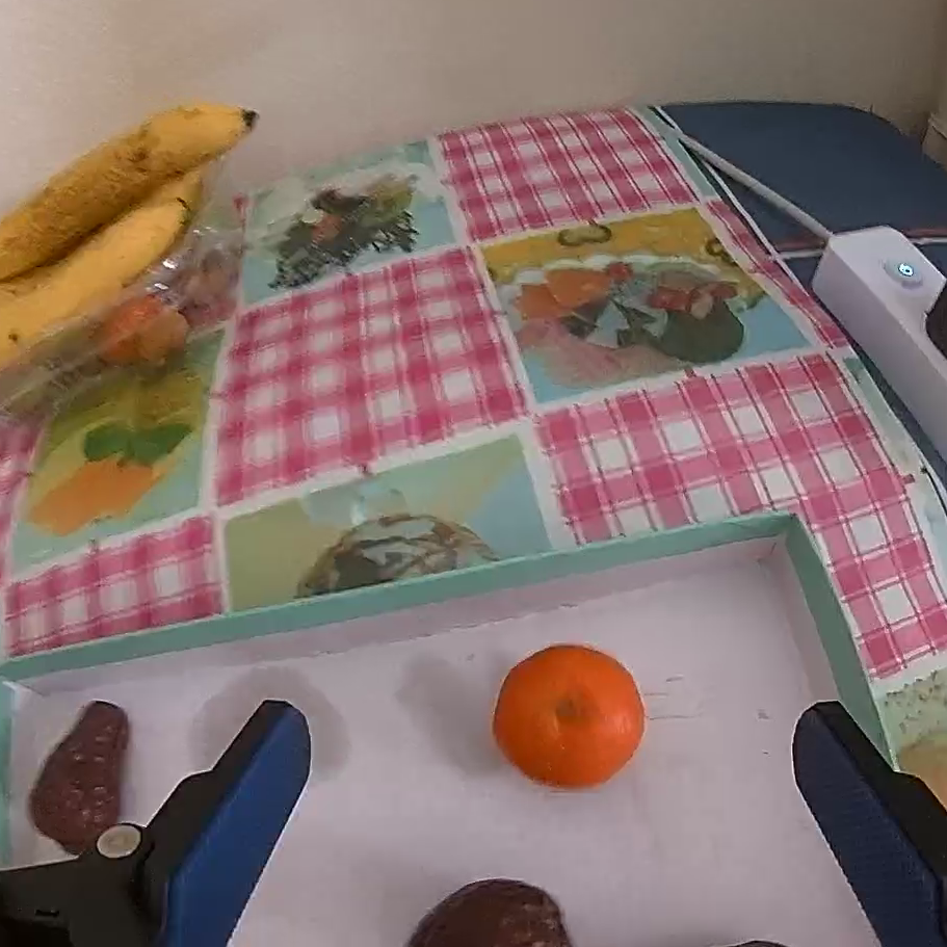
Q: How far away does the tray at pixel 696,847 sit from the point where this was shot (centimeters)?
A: 16.0 cm
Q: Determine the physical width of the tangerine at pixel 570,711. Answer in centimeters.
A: 3.8 cm
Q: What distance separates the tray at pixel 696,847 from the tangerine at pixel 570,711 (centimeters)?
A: 5.8 cm
